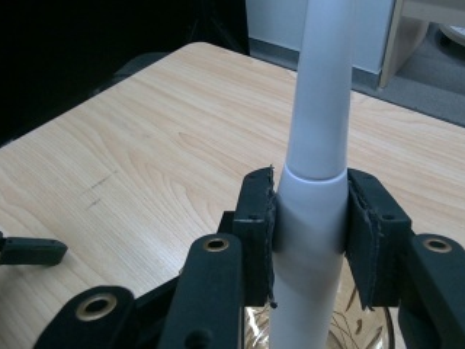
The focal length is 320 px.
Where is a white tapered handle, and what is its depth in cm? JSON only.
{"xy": [320, 109], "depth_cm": 7.7}
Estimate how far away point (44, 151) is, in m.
0.355
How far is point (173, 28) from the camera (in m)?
1.519
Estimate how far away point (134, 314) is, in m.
0.059
